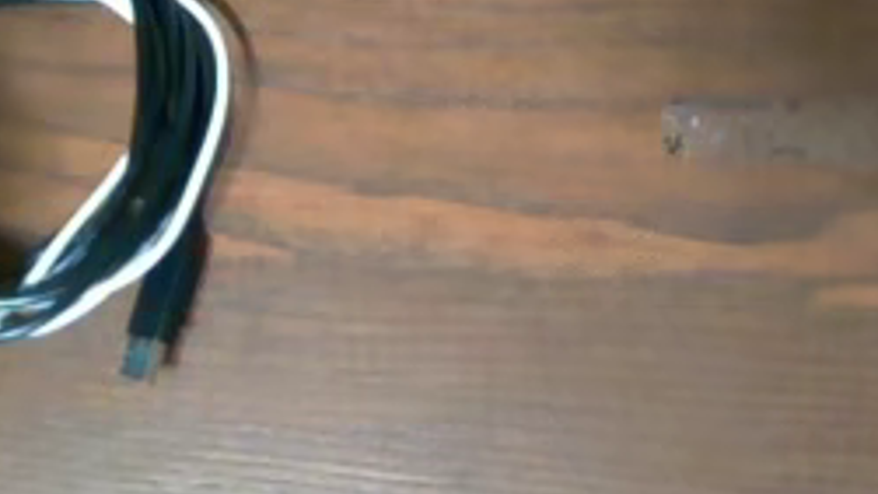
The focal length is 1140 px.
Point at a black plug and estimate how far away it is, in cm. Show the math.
Position in the image: (173, 282)
Edges: (138, 381), (192, 218)
Size in pixels = sqrt((192 - 138)**2 + (381 - 218)**2) = 172 px
Physical size ~ 4.9 cm
Depth = focal length * physical size / size in pixels = 1140 * 4.9 / 172 = 32.5 cm
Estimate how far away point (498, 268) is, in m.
0.311
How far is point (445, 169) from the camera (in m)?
0.317
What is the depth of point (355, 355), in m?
0.316
